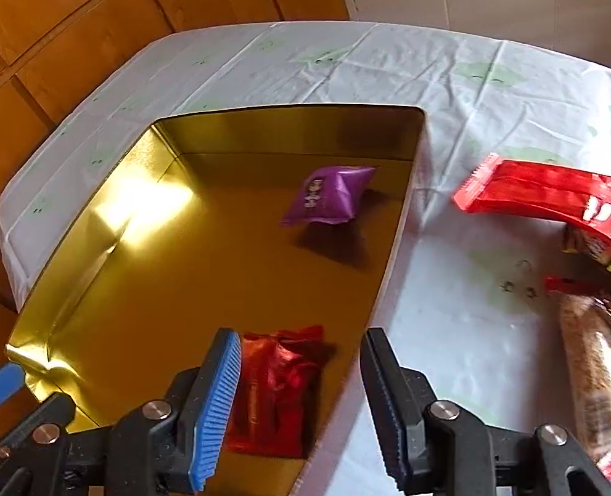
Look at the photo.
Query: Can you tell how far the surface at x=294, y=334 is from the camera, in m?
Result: roughly 0.209 m
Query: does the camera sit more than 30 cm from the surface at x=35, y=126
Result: yep
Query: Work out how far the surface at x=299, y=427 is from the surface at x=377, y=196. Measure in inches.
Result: roughly 6.4 in
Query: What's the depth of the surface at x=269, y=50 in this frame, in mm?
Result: roughly 464 mm
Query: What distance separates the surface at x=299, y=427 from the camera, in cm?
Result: roughly 18.3 cm
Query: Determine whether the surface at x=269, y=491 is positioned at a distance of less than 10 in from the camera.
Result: yep
